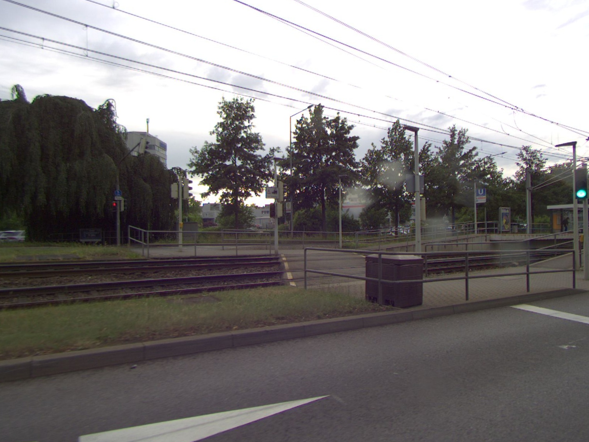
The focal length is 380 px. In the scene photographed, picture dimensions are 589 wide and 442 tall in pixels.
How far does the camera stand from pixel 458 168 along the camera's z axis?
49005 mm

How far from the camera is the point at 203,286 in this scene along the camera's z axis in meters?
8.32

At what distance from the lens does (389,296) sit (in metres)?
6.50

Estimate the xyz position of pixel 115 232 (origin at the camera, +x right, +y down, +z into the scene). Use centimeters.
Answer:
(-1377, 85, 2875)

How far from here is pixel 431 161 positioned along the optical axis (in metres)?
45.8

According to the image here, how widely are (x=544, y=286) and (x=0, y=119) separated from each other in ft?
89.7

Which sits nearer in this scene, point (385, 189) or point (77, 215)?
point (77, 215)

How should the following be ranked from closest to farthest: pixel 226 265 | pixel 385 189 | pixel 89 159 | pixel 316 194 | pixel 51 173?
1. pixel 226 265
2. pixel 51 173
3. pixel 89 159
4. pixel 316 194
5. pixel 385 189

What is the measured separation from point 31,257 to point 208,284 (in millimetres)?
6029

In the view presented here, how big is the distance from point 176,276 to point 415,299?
585cm

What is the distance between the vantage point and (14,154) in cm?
2290

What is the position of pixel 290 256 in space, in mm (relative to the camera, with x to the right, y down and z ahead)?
(-172, 1299, 14358)

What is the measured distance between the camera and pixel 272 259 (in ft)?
43.8

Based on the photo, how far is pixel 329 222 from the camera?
46.3 metres

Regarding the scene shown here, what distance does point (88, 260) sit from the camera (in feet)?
36.7

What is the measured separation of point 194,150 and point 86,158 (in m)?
8.27

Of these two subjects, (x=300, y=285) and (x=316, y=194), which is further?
(x=316, y=194)

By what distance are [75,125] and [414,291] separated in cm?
2466

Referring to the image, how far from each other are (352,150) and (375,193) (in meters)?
7.10

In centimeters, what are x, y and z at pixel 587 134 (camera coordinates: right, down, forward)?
(1902, -541, 2505)

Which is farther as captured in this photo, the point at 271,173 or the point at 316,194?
the point at 316,194

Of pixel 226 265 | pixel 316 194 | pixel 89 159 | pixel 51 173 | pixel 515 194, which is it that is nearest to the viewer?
pixel 226 265

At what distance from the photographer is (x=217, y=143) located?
29.2 m
